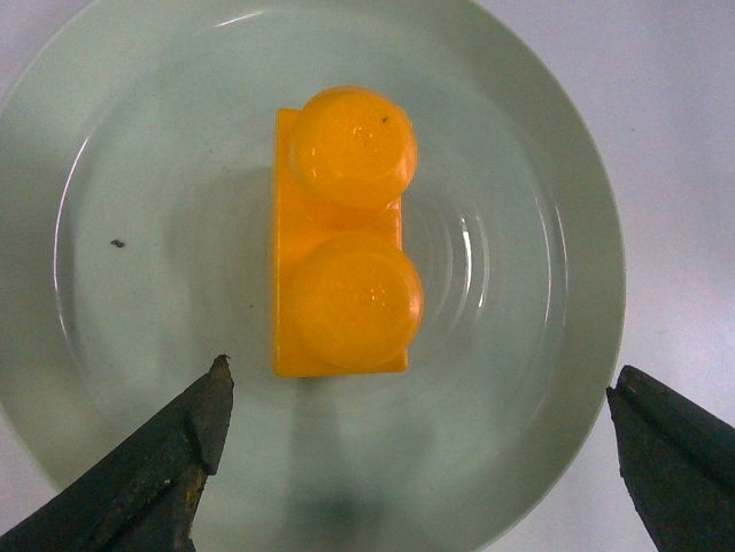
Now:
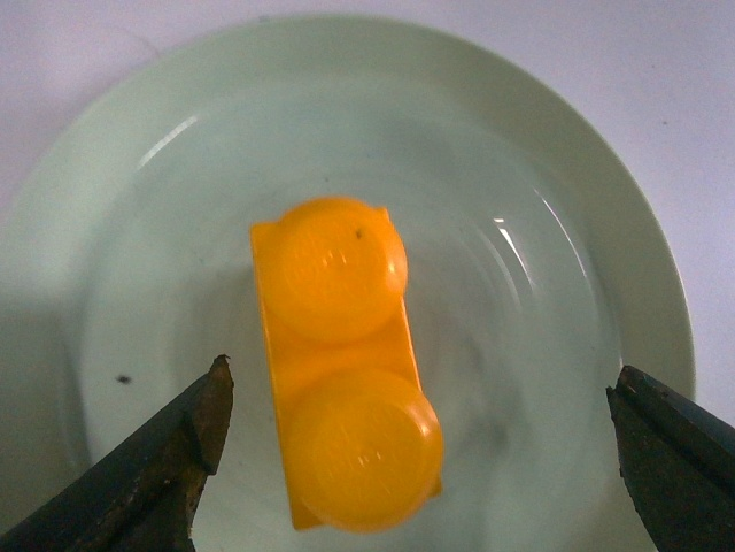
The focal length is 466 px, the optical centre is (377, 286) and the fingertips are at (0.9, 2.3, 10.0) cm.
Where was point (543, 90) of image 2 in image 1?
[539, 70]
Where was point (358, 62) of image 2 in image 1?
[381, 4]
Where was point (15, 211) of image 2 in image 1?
[38, 58]
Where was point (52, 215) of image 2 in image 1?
[74, 74]
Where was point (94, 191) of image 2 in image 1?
[119, 61]
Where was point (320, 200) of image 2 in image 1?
[353, 88]
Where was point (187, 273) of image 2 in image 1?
[195, 159]
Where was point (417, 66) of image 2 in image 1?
[432, 21]
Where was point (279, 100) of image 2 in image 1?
[304, 23]
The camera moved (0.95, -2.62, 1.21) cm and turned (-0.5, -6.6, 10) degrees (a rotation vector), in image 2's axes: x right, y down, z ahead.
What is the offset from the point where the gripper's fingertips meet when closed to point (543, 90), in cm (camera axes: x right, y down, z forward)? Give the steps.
In image 1: (539, 70)
Lens distortion: small
Corrected for the turn = (539, 70) rotated by (0.5, 6.6, -10) degrees = (559, 25)
Disparity in y = 25 − 90 = -65 px
Pixels from centre = 25 − 286 = -261 px
Depth = (focal length × move down − pixels from centre × move ahead) ÷ disparity = (466 × (-2.62) − (-261) × 1.21) ÷ (-65) = (-1220.92 − (-315.81)) ÷ (-65) = -905.11 ÷ (-65) = 13.9 cm
Right of the camera = (x − centre x) × depth ÷ focal length = (543 − 377) × 13.9 ÷ 466 = 5.0 cm
Down from the camera = (y − centre y) × depth ÷ focal length = (90 − 286) × 13.9 ÷ 466 = -5.8 cm
From the fingertips = (right, down, depth) − fingertips = (5.0, -5.8, 13.9) − (0.9, 2.3, 10.0) = (4.1, -8.1, 3.9) cm
Would the fingertips close on that exact spot? no
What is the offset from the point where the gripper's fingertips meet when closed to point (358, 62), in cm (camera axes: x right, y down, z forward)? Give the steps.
In image 1: (381, 4)
Lens distortion: small
Corrected for the turn = (381, 4) rotated by (0.5, 6.6, -10) degrees = (385, -3)
Disparity in y = -3 − 62 = -65 px
Pixels from centre = -3 − 286 = -289 px
Depth = (focal length × move down − pixels from centre × move ahead) ÷ disparity = (466 × (-2.62) − (-289) × 1.21) ÷ (-65) = (-1220.92 − (-349.69)) ÷ (-65) = -871.23 ÷ (-65) = 13.4 cm
Right of the camera = (x − centre x) × depth ÷ focal length = (358 − 377) × 13.4 ÷ 466 = -0.5 cm
Down from the camera = (y − centre y) × depth ÷ focal length = (62 − 286) × 13.4 ÷ 466 = -6.4 cm
From the fingertips = (right, down, depth) − fingertips = (-0.5, -6.4, 13.4) − (0.9, 2.3, 10.0) = (-1.4, -8.7, 3.4) cm
Would the fingertips close on that exact spot? no
